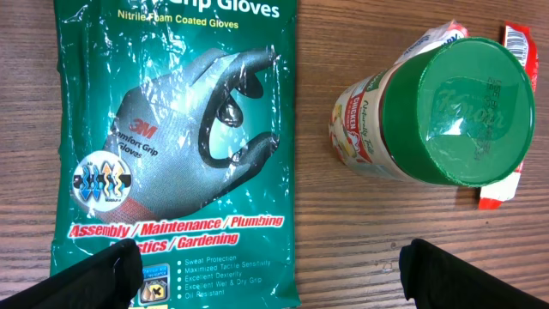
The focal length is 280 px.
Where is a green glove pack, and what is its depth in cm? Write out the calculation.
Location: (177, 65)
Endpoints: (60, 154), (293, 154)
Apparent span = 293 - 60 = 233 px
Actual span ≈ 12.9 cm
Depth = focal length × actual span / apparent span = 280 × 12.9 / 233 = 15.5 cm
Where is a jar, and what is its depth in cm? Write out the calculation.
Location: (433, 120)
Endpoints: (411, 58), (456, 184)
Apparent span = √((456 - 411)² + (184 - 58)²) = 134 px
Actual span ≈ 5.9 cm
Depth = focal length × actual span / apparent span = 280 × 5.9 / 134 = 12.3 cm
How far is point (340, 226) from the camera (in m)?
0.197
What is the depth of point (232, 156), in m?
0.163
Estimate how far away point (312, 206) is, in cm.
19.2
